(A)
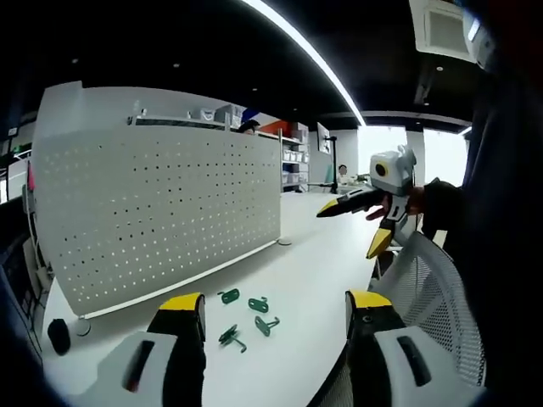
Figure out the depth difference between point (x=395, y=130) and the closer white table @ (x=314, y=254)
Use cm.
387 cm.
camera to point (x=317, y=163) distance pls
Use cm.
533 cm.
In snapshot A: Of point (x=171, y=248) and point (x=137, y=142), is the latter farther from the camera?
No.
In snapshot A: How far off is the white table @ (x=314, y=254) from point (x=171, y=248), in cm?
42 cm.
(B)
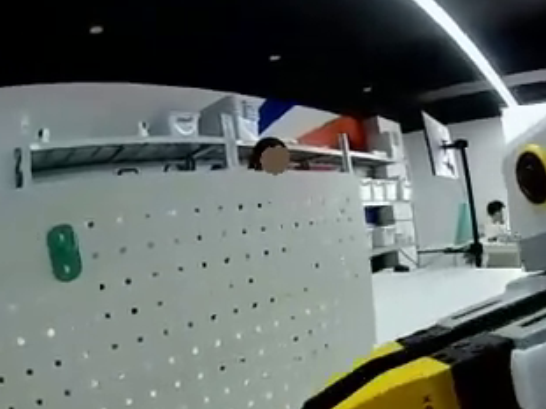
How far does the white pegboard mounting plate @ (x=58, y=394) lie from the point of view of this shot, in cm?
23 cm.
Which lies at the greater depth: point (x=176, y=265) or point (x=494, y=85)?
Point (x=494, y=85).
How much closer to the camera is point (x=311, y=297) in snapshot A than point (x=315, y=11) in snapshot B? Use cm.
246 cm.
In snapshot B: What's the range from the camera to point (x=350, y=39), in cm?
333 cm.
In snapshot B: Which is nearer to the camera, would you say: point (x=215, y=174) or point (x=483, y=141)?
Point (x=215, y=174).
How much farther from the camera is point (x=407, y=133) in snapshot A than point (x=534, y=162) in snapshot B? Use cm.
411 cm.
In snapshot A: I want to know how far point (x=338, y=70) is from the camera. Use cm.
241 cm.
